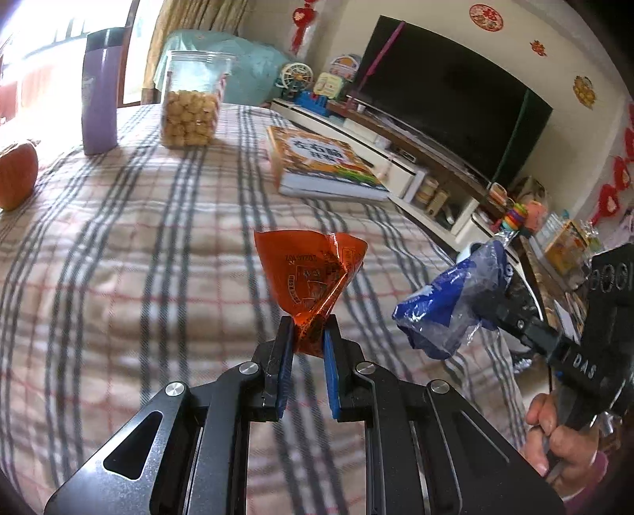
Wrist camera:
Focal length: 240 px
How far would I have to move to get from the orange wrapper @ (x=311, y=273) to the plaid cloth @ (x=119, y=254) in a straight line?
Answer:
Approximately 6.2 inches.
What's the straight distance from the spot at (x=241, y=283) over to the spot at (x=254, y=119)?
Answer:
Around 16.9 inches, point to point.
By how much does the camera's distance to the spot at (x=161, y=295) exceed its distance to the orange wrapper @ (x=311, y=273)?
Answer:
Depth difference is 1.3 inches.
So which is further, the spot at (x=361, y=227) or the plaid cloth @ (x=119, y=254)?
Answer:
The spot at (x=361, y=227) is the more distant one.
Less than 26 inches from the camera: is that where the spot at (x=254, y=119) is?
Answer:
Yes
camera to the spot at (x=146, y=190) distance pls
Answer:
Close to 8.5 inches.
please estimate depth for the spot at (x=409, y=152)
Answer:
47.7 inches or so.
